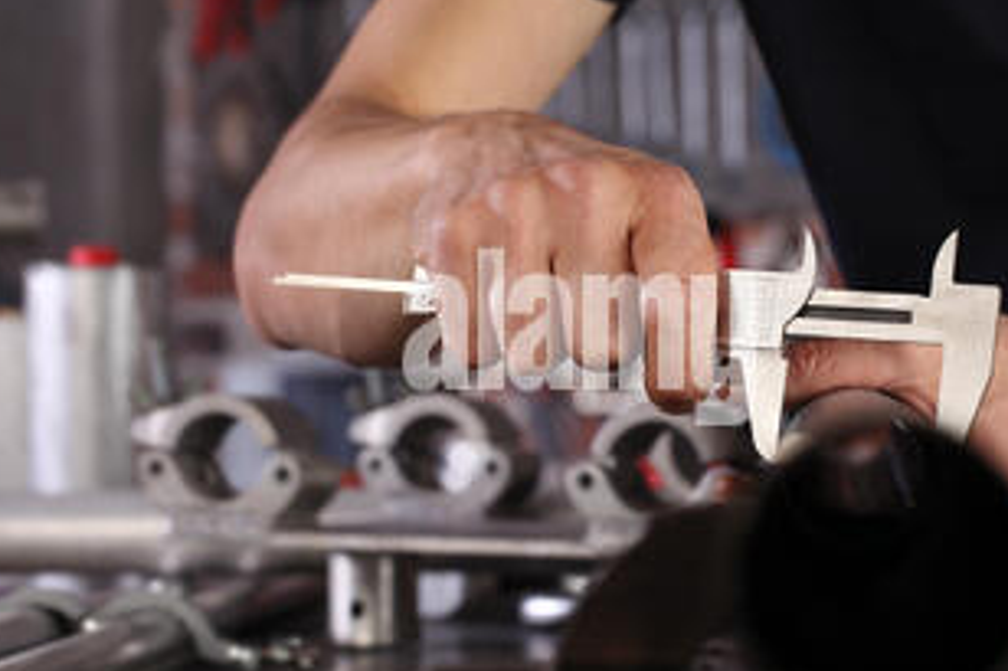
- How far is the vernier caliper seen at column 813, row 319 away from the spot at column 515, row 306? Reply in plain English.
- My estimate is 110 mm.
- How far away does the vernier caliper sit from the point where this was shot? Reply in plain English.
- It's about 735 mm away.
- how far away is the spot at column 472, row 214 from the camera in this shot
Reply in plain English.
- About 799 mm from the camera.
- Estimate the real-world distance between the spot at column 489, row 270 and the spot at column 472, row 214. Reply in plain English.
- That's roughly 22 mm.
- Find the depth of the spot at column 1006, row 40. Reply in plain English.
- Roughly 1067 mm from the viewpoint.
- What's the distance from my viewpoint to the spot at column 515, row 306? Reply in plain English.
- I'd say 785 mm.
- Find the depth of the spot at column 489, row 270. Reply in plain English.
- Roughly 793 mm from the viewpoint.
